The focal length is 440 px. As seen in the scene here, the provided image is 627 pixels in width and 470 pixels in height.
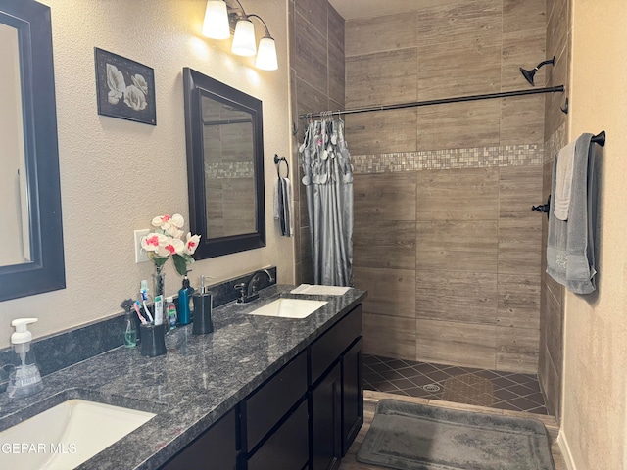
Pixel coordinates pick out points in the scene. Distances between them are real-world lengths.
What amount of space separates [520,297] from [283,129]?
7.14 ft

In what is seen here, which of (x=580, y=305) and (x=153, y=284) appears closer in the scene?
(x=153, y=284)

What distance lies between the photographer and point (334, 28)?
11.3 feet

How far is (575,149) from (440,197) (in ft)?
5.62

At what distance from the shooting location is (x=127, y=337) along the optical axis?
148 centimetres

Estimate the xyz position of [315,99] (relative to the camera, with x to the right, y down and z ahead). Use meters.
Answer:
(0.02, -0.96, 3.10)

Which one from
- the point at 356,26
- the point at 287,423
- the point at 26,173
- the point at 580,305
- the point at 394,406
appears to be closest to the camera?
the point at 26,173

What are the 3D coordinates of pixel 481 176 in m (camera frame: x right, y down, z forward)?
(1.29, -0.45, 3.37)

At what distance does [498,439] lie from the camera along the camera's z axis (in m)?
2.38

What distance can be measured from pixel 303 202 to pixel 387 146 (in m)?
1.10

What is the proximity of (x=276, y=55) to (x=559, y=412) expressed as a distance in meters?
2.54

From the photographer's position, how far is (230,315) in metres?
1.91

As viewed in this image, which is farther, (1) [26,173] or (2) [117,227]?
(2) [117,227]

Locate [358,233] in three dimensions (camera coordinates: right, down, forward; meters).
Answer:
(0.38, -0.01, 3.75)

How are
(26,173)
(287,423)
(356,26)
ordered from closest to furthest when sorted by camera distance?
(26,173), (287,423), (356,26)

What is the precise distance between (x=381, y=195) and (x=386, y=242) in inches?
15.5

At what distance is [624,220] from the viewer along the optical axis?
142cm

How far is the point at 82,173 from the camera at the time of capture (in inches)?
54.1

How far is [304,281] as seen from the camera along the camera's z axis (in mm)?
2971

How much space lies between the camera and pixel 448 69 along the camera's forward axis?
342cm

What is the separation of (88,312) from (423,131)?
112 inches

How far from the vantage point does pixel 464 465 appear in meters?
2.16

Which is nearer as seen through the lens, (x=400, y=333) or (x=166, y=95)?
(x=166, y=95)
